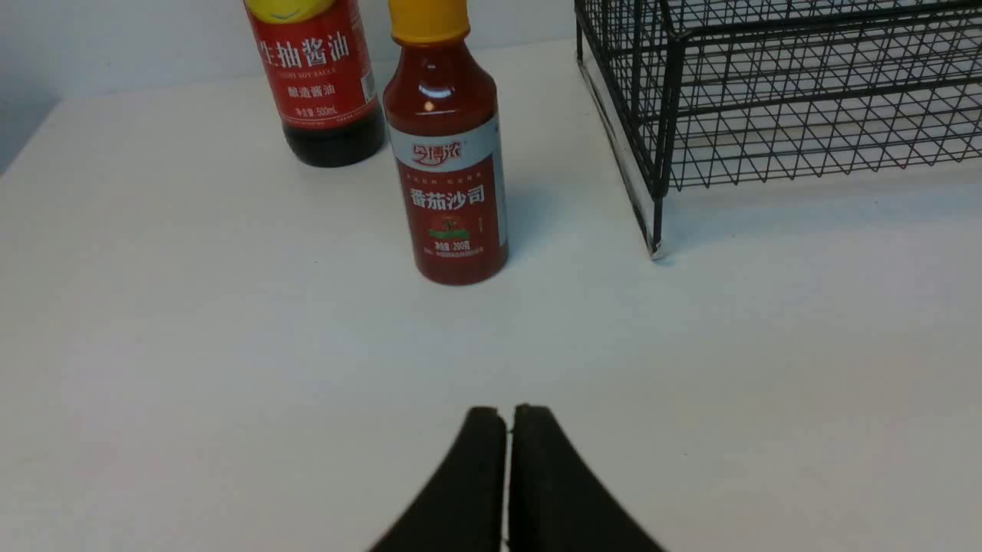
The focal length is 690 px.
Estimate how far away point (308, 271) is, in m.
0.377
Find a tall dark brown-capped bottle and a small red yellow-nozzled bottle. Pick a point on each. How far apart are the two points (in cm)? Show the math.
Tall dark brown-capped bottle: pixel (321, 91), depth ≈ 41.4 cm
Small red yellow-nozzled bottle: pixel (453, 192), depth ≈ 31.4 cm
Offset in the image plane ≈ 11.1 cm
Depth offset = 41.4 - 31.4 = 10.0 cm
Distance = √(offset in the image plane² + depth offset²) = √(11.1² + 10.0²) = 14.9 cm
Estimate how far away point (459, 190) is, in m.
0.314
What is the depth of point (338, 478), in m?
0.279
